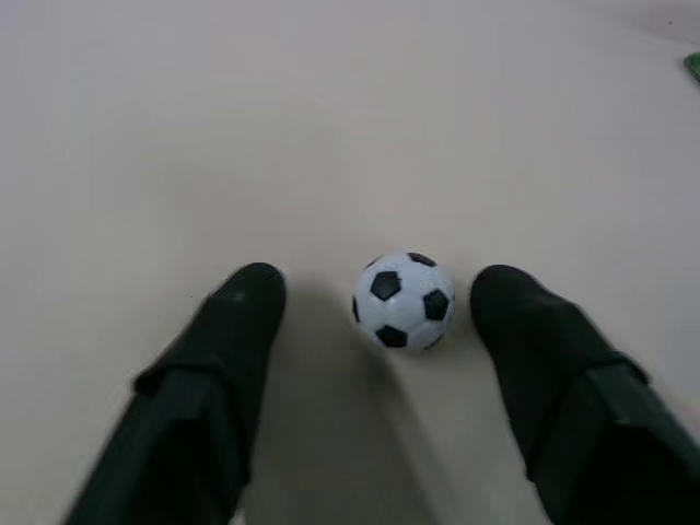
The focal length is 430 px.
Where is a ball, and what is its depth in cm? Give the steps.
Position in the image: (404, 300)
Edge pixels: (352, 295), (454, 304)
Apparent size = √((454 - 352)² + (304 - 295)²) = 102 px
Real size ≈ 2.2 cm
Distance from the camera = focal length · real size / apparent size = 430 · 2.2 / 102 = 9.3 cm
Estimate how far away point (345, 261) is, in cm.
11.1
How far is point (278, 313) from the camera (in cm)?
9.7
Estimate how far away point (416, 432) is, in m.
0.086
